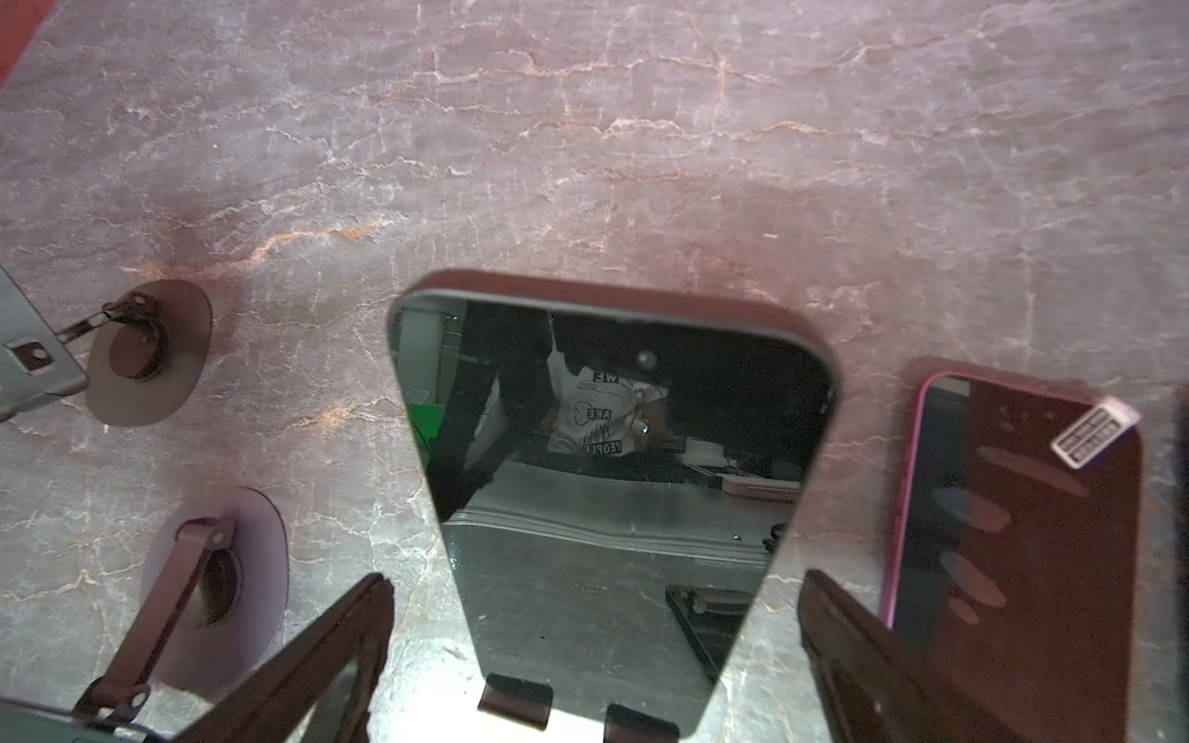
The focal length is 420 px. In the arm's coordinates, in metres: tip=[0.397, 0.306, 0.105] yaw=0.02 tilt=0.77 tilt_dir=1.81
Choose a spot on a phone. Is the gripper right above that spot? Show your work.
Phone: pixel (1009, 584)
Going straight down, the gripper lands at: (625, 548)
Gap right in the picture ≈ 0.136 m
Gap up in the picture ≈ -0.008 m
Picture right, in the arm's axes = (cos(yaw), sin(yaw)) = (cos(0.02), sin(0.02)) = (1.000, 0.020)
Picture up, in the arm's axes = (-sin(yaw), cos(yaw)) = (-0.020, 1.000)
Move = gap right * picture right + gap up * picture up = 0.136 * (1.000, 0.020) + (-0.008) * (-0.020, 1.000) = (0.136, -0.005) m
Goal = tip + move = (0.397, 0.306) + (0.136, -0.005) = (0.533, 0.301) m
Distance to move = sqrt(0.136^2 + (-0.005)^2) = 0.136 m
Lined up (within 0.02 m)? 0.136 >= 0.02, so no
